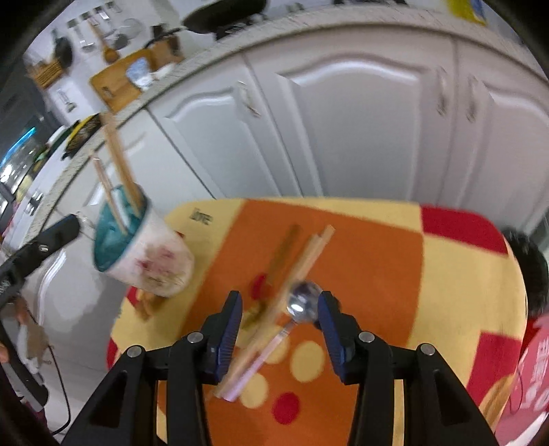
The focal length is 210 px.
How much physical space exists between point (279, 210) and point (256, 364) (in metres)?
0.202

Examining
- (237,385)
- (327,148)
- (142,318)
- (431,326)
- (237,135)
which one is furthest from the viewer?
(237,135)

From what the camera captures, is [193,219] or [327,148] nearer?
[193,219]

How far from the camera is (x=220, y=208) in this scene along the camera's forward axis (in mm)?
348

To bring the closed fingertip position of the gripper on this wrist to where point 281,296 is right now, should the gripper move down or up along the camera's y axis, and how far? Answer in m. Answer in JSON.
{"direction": "down", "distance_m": 0.021}

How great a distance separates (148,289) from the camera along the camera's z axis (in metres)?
0.247

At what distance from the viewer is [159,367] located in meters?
0.064

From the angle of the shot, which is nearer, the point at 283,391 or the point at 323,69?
the point at 283,391

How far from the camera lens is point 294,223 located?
0.275 meters

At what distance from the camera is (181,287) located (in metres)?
0.280

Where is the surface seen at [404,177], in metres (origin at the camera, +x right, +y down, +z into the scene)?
(0.343, -0.177, 0.471)

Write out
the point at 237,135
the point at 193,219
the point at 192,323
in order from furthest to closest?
the point at 237,135, the point at 193,219, the point at 192,323

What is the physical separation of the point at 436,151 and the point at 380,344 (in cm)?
51.3

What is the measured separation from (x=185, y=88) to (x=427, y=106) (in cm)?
61.9

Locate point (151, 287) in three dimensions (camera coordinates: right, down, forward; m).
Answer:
(-0.168, 0.059, 0.245)

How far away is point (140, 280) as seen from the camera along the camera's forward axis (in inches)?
8.80

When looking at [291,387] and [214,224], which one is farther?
[214,224]

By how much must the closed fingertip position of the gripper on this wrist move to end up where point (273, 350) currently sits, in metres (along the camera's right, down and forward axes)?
(-0.004, 0.073, 0.068)

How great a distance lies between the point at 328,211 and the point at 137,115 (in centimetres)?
73.5

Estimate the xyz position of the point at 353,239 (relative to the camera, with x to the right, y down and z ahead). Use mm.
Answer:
(89, -5, 233)

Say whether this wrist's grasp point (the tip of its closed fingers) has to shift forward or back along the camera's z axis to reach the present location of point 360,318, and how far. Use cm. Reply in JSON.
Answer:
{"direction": "forward", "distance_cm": 5.6}

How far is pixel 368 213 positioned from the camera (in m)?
0.244

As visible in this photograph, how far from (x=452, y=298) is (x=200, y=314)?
29.7cm

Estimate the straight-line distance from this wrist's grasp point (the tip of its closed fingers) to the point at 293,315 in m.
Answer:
0.083

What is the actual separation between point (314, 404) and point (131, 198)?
11.37 inches

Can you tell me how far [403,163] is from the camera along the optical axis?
0.438 m

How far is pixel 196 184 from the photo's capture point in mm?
860
